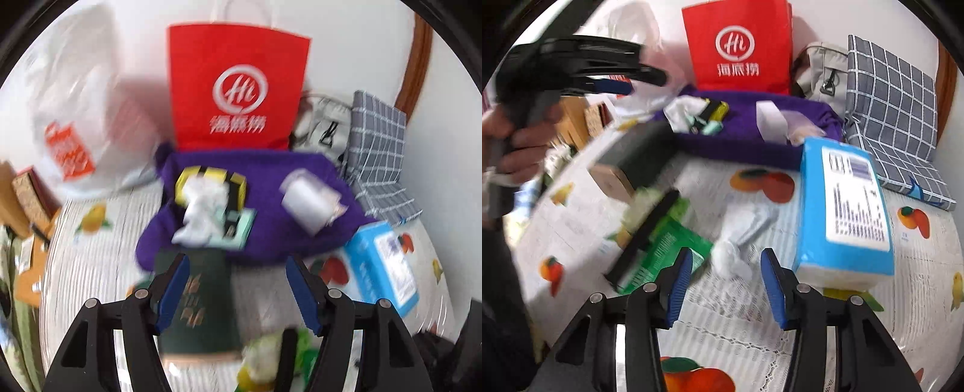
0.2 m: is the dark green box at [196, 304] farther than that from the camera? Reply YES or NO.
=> NO.
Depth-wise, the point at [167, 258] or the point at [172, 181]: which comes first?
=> The point at [167, 258].
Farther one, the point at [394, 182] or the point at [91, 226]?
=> The point at [394, 182].
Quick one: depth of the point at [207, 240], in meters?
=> 0.240 m.
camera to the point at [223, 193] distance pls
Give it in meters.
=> 0.263 m.
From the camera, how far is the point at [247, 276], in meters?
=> 0.235 m.
